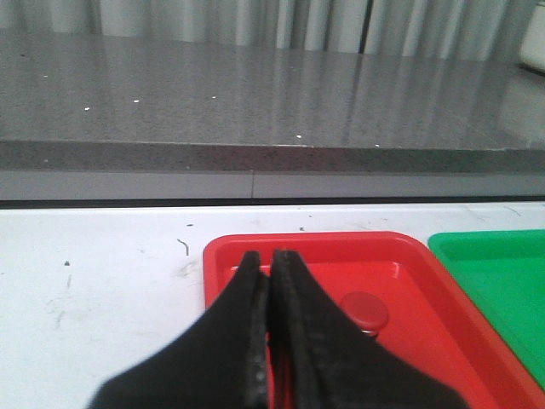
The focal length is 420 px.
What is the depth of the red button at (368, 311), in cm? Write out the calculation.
True size ≈ 3.6 cm
Opposite edges: (350, 293), (383, 326)
Apparent size = sqrt((383 - 350)^2 + (326 - 293)^2) = 47 px
Distance from the camera = focal length * true size / apparent size = 420 * 3.6 / 47 = 32.2 cm
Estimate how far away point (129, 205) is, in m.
0.577
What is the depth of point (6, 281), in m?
0.429
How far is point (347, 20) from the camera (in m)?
1.181
